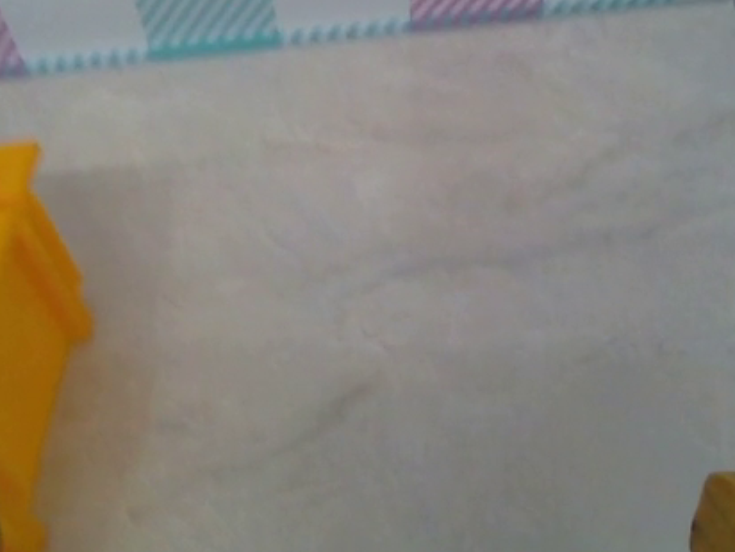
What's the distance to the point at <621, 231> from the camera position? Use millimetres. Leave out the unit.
313

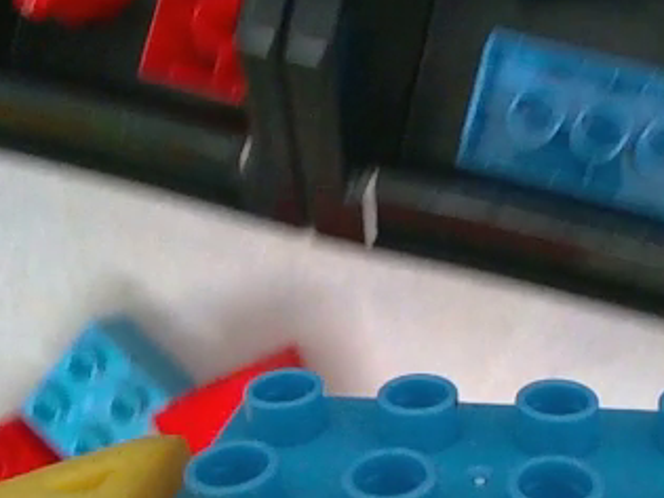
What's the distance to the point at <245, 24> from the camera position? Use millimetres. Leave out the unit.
157

